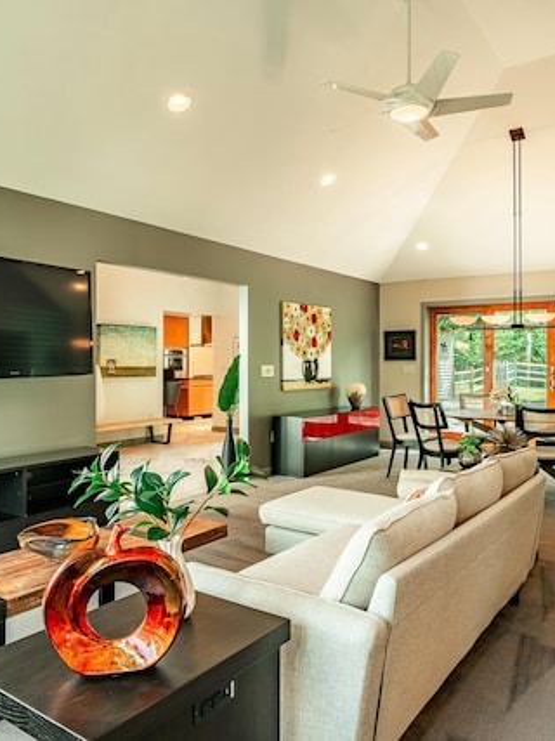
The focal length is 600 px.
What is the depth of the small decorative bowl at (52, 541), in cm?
278.3
